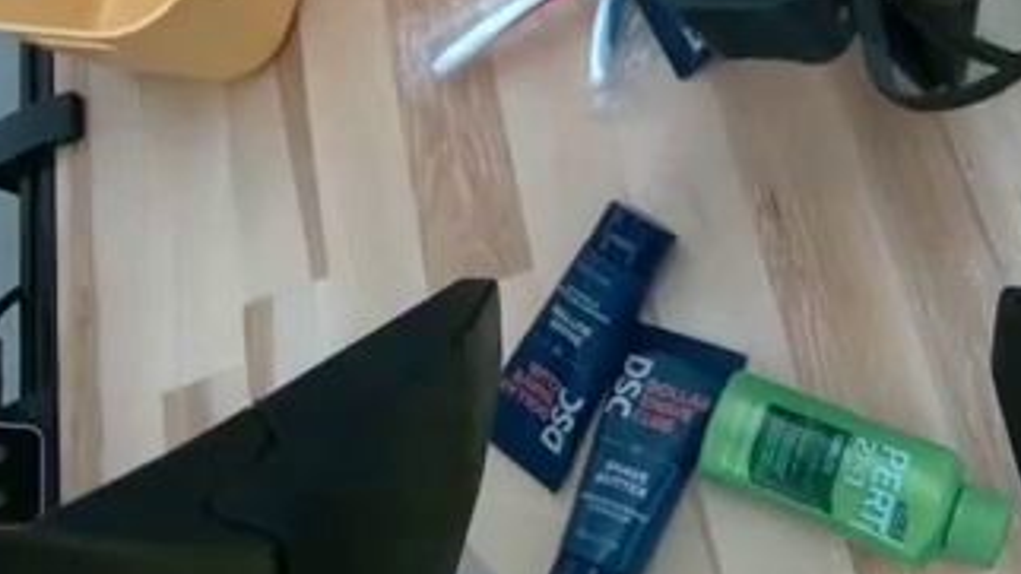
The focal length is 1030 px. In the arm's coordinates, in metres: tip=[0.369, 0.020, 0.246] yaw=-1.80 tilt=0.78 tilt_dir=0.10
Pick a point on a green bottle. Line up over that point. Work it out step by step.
Green bottle: at (829, 464)
Going straight down, the gripper lands at: (916, 473)
Offset right in the image ~ -0.026 m
Offset up in the image ~ 0.002 m
Image right, in the arm's axes = (cos(yaw), sin(yaw)) = (cos(-1.80), sin(-1.80)) = (-0.227, -0.974)
Image up, in the arm's axes = (-sin(yaw), cos(yaw)) = (0.974, -0.227)
Move = offset right * image right + offset up * image up = -0.026 * (-0.227, -0.974) + 0.002 * (0.974, -0.227) = (0.008, 0.025) m
Target = tip + move = (0.369, 0.020) + (0.008, 0.025) = (0.377, 0.045) m
Length of the move = sqrt(0.008**2 + 0.025**2) = 0.026 m
Lined up before moving (within 0.02 m)? 0.026 >= 0.02, so no
